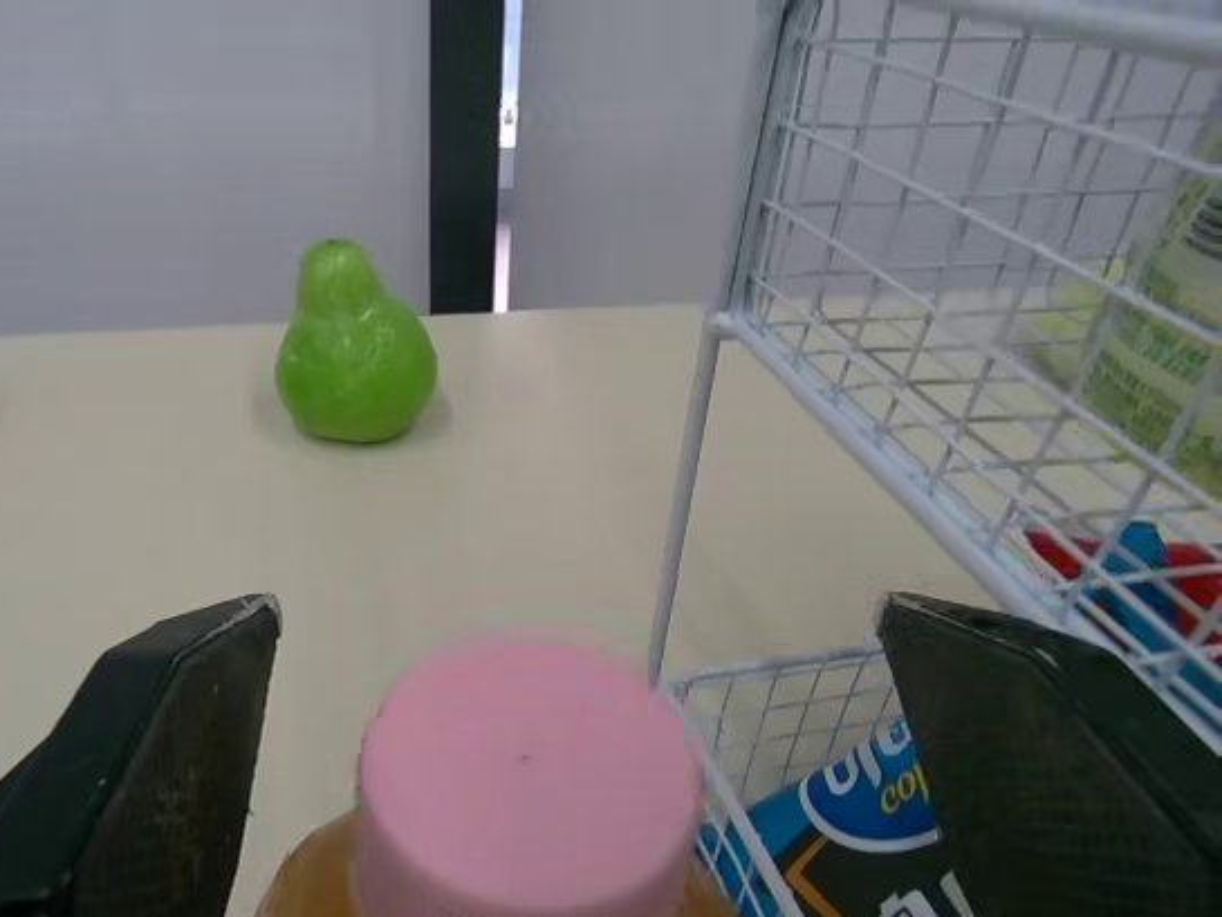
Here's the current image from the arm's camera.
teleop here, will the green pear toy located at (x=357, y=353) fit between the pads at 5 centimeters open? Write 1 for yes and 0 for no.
0
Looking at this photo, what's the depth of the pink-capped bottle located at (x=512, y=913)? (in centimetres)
around 6.4 centimeters
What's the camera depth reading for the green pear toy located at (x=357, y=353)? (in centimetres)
around 38.3 centimeters
